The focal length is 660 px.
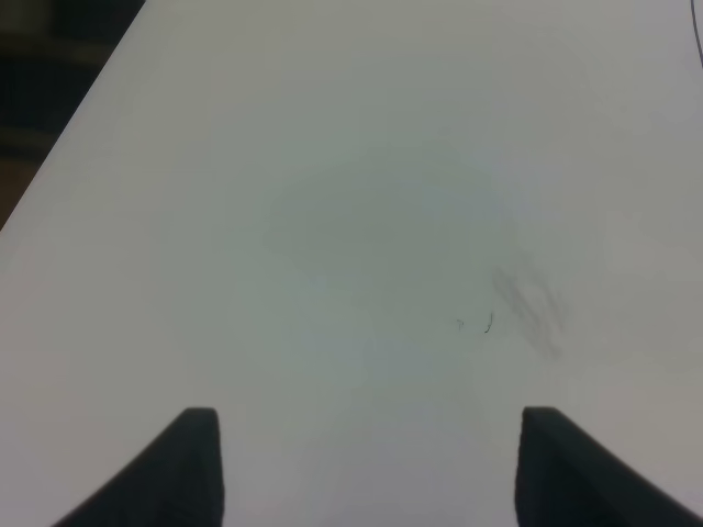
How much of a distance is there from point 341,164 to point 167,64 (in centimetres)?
15.9

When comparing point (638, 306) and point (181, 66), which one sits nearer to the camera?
point (638, 306)

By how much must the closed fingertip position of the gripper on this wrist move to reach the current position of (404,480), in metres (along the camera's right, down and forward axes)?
(0.021, 0.079, 0.219)

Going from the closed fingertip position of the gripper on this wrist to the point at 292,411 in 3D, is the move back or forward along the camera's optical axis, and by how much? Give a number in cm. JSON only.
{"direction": "forward", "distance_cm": 23.6}

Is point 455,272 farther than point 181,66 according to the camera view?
No

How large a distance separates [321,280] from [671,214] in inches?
9.20

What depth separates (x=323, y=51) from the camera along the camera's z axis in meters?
0.511

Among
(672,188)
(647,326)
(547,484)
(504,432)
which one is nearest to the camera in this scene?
(547,484)

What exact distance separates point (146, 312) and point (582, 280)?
26.2 cm

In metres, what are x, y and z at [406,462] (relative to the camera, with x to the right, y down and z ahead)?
(0.026, 0.101, 0.347)

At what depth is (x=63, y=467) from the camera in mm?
341

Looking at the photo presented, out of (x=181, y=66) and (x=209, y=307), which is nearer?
(x=209, y=307)

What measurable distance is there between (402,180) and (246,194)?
10.4cm

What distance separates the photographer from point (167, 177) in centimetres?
44.2

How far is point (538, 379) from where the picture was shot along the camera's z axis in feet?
1.230

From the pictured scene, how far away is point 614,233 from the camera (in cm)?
43.0

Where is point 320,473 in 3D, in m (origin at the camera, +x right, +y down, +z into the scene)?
(-0.019, 0.106, 0.343)

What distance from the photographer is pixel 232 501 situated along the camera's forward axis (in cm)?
33.5

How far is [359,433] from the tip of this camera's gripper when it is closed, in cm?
23.9

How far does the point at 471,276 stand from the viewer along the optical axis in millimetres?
409

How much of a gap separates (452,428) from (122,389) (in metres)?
0.179

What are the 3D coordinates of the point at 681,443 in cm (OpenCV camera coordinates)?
(17.3, 9.4, 35.9)

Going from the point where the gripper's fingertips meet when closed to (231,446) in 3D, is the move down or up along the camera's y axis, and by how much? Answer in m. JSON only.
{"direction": "down", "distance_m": 0.063}

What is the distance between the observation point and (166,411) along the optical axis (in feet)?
1.173

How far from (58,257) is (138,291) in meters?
0.056

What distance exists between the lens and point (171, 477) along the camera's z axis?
0.308ft

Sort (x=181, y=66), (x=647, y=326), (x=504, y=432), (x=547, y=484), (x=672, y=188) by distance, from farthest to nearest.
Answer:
(x=181, y=66), (x=672, y=188), (x=647, y=326), (x=504, y=432), (x=547, y=484)
